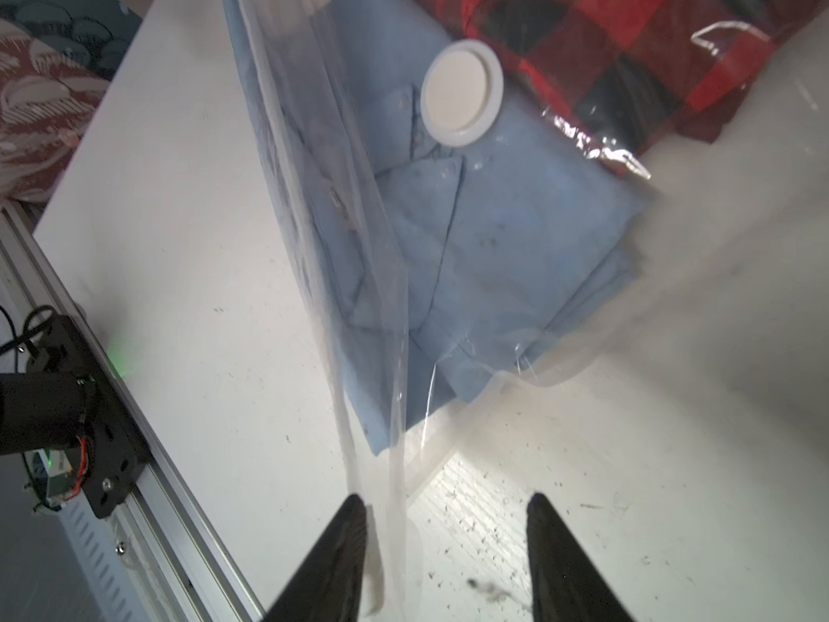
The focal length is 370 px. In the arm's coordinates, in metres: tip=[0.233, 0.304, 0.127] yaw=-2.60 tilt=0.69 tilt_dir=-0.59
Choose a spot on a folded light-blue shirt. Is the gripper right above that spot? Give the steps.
Folded light-blue shirt: pixel (509, 234)
Going straight down, the gripper lands at: (510, 434)
Gap right in the picture ~ 0.007 m
Gap up in the picture ~ 0.096 m
Picture right, in the arm's axes = (cos(yaw), sin(yaw)) = (cos(-2.60), sin(-2.60)) = (-0.857, -0.516)
Picture up, in the arm's axes = (-sin(yaw), cos(yaw)) = (0.516, -0.857)
Move = gap right * picture right + gap up * picture up = 0.007 * (-0.857, -0.516) + 0.096 * (0.516, -0.857) = (0.044, -0.086) m
Target = tip + move = (0.233, 0.304) + (0.044, -0.086) = (0.277, 0.218) m
Distance to move = sqrt(0.044**2 + (-0.086)**2) = 0.097 m
Lined up (within 0.02 m)? 0.097 >= 0.02, so no
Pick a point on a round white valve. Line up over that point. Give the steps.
Round white valve: pixel (463, 94)
Going straight down, the gripper lands at: (510, 434)
Gap right in the picture ~ -0.012 m
Gap up in the picture ~ 0.159 m
Picture right, in the arm's axes = (cos(yaw), sin(yaw)) = (cos(-2.60), sin(-2.60)) = (-0.857, -0.516)
Picture up, in the arm's axes = (-sin(yaw), cos(yaw)) = (0.516, -0.857)
Move = gap right * picture right + gap up * picture up = -0.012 * (-0.857, -0.516) + 0.159 * (0.516, -0.857) = (0.092, -0.130) m
Target = tip + move = (0.233, 0.304) + (0.092, -0.130) = (0.325, 0.174) m
Distance to move = sqrt(0.092**2 + (-0.130)**2) = 0.159 m
Lined up before the move (within 0.02 m)? 0.159 >= 0.02, so no
